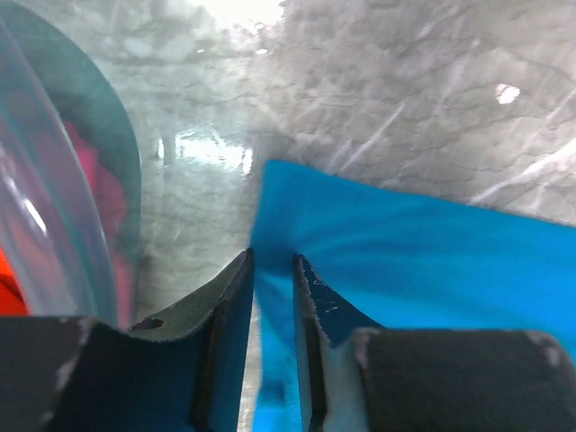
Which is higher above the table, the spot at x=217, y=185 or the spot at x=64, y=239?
The spot at x=64, y=239
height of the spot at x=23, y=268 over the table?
1.2 inches
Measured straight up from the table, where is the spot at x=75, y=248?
0.9 inches
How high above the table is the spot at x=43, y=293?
1.3 inches
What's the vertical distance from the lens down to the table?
5.1 inches
